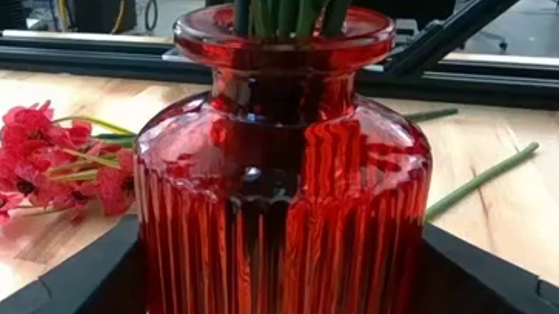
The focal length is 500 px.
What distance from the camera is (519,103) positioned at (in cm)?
43.1

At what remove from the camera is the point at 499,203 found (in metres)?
0.291

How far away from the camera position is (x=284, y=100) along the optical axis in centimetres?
7.8

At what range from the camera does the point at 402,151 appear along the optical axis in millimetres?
85

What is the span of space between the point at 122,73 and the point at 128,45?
2.35 inches

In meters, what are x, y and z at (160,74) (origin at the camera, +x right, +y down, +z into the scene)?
(-0.117, -0.081, 0.478)

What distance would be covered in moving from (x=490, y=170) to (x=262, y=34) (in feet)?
0.912

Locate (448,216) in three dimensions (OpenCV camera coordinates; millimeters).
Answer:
(89, 32, 277)

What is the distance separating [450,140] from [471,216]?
0.329ft

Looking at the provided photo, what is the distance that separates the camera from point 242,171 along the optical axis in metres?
0.076

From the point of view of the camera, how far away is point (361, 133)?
8.4 cm

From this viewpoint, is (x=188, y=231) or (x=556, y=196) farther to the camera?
(x=556, y=196)

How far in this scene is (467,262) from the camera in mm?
85

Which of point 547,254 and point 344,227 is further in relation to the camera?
point 547,254

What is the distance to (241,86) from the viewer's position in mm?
79

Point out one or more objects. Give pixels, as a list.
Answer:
- red ribbed glass vase (277, 256)

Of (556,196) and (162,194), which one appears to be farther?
(556,196)
